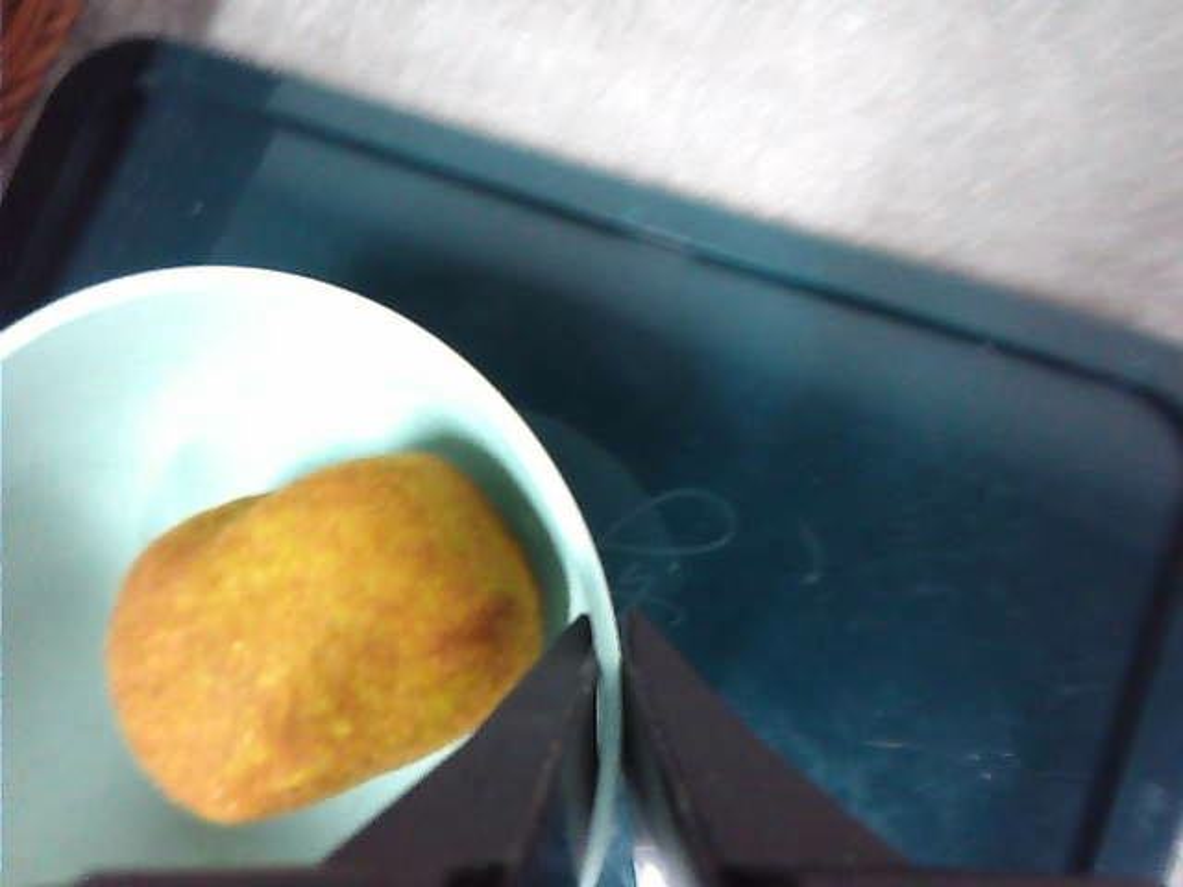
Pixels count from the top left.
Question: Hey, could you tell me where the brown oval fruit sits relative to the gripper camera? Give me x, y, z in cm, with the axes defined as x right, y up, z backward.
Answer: (-4.0, -2.6, -11.8)

